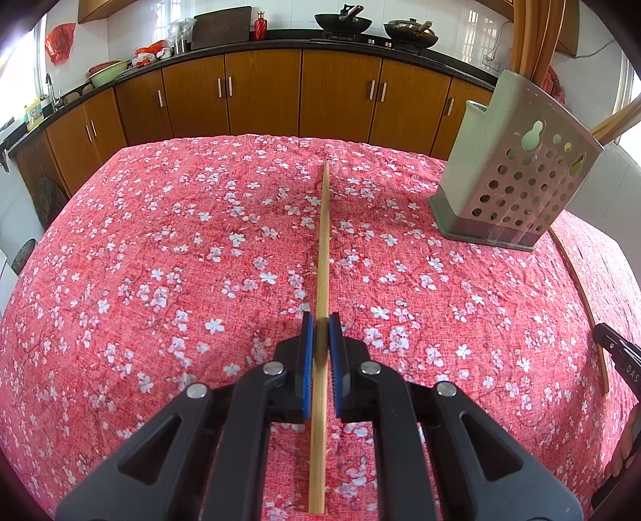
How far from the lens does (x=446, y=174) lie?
182 millimetres

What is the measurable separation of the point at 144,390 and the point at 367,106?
134.0 centimetres

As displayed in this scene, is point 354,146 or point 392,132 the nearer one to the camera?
point 354,146

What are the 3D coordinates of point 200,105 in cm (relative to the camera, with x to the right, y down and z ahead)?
(-64.0, -84.4, 101.8)

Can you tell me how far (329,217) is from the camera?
0.604 feet

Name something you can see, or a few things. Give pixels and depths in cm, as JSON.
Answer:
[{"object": "holder", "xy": [517, 172], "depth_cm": 12.8}, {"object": "desk", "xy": [160, 280], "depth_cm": 14.0}, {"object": "chopstick", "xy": [323, 256], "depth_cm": 15.6}]

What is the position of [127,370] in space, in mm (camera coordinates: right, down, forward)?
(-110, 62, 99)

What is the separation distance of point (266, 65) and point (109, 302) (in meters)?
1.240

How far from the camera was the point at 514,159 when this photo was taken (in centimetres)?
12.0

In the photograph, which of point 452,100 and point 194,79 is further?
point 452,100

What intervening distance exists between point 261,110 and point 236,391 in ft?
4.399

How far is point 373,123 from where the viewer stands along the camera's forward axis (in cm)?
114.2

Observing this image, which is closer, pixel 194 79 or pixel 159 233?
pixel 159 233

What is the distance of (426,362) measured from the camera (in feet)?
0.398

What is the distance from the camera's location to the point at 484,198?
0.515 feet

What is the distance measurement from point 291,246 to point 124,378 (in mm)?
140

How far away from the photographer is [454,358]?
0.122m

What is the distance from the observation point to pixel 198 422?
0.051 meters
